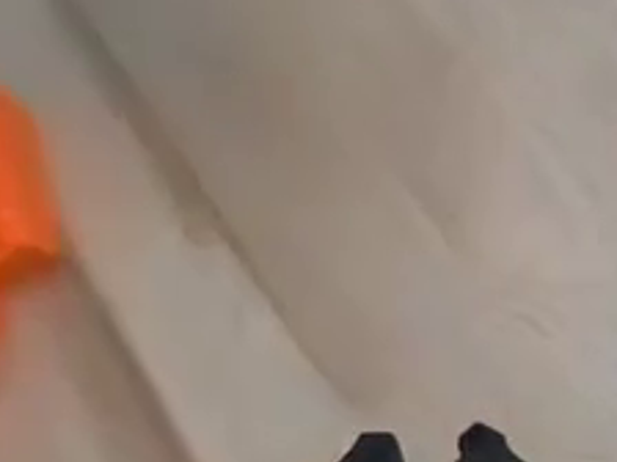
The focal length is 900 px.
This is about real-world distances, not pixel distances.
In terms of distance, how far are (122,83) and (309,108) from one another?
7.4cm

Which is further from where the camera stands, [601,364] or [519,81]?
[519,81]

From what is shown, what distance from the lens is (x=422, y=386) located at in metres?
0.228

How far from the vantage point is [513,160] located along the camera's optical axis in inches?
9.25

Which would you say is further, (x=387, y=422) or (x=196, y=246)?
(x=196, y=246)

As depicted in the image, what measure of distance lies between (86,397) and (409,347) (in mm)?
106

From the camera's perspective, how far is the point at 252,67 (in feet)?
0.932

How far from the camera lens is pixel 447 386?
225 millimetres

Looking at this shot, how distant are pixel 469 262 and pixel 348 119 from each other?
0.059 m

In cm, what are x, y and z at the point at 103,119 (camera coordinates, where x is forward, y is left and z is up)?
(30.6, 6.8, 3.7)

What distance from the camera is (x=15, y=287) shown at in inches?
11.76

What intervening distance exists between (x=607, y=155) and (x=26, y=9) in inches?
8.74

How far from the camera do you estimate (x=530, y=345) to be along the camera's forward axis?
0.716 feet

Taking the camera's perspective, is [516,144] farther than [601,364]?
Yes

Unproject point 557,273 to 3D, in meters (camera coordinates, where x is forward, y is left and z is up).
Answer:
(0.220, -0.062, -0.011)

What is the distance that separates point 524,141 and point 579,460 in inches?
3.30

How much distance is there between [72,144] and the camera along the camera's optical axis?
1.016 feet

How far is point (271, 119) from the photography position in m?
0.275

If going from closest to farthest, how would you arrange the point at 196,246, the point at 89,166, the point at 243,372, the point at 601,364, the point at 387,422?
the point at 601,364 < the point at 387,422 < the point at 243,372 < the point at 196,246 < the point at 89,166

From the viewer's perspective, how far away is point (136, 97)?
303 mm

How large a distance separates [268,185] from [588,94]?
0.309 feet

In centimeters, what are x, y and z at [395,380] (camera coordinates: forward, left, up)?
(23.1, -2.3, -4.0)

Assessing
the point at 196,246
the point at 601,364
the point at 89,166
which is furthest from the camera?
the point at 89,166
